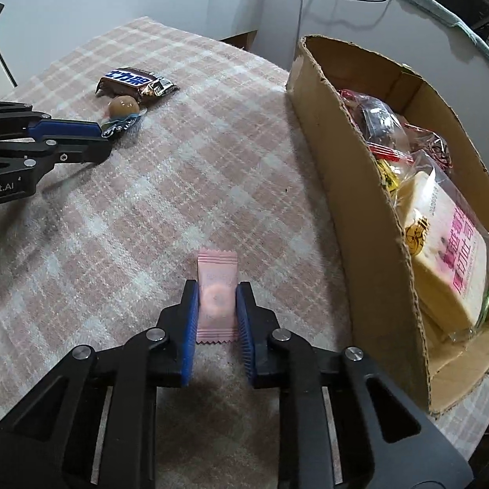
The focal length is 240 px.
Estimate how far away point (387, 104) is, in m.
0.19
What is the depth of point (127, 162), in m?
0.16
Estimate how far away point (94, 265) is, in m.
0.13
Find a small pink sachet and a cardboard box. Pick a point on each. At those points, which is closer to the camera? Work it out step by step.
Small pink sachet: at (216, 270), depth ~ 12.8 cm
Cardboard box: at (362, 222), depth ~ 10.1 cm
Compare the depths: 10.1 < 12.8
Answer: cardboard box
